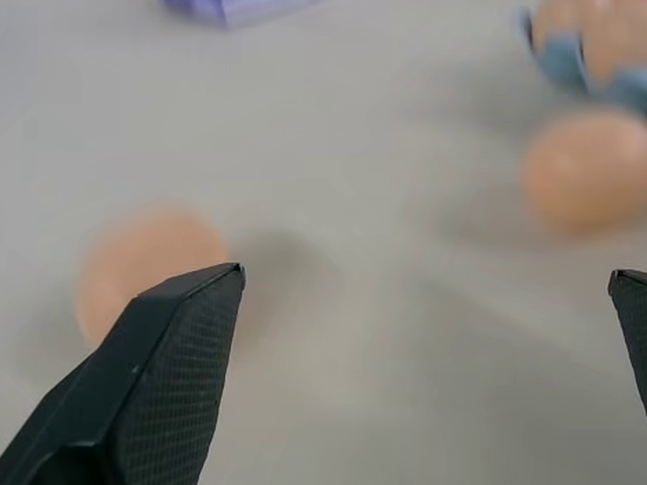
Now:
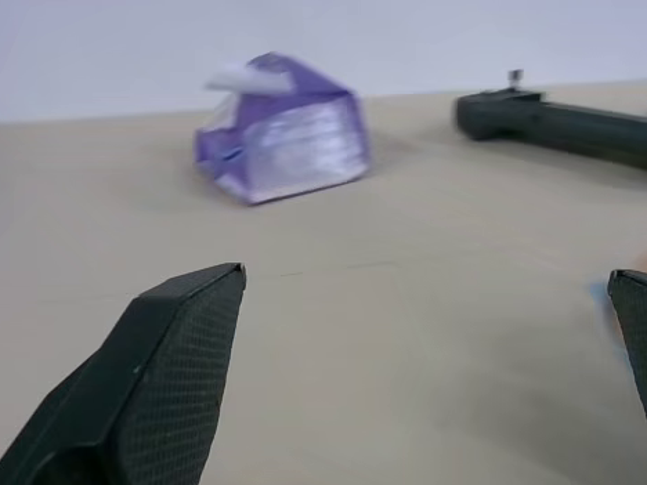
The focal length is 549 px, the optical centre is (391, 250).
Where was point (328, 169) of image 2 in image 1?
out of view
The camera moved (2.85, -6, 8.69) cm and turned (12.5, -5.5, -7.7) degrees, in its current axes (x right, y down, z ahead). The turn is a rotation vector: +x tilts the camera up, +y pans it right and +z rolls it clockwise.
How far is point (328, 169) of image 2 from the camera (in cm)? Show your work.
Same point in image 1: out of view, so can't triangulate
Estimated depth ~ 40.7 cm
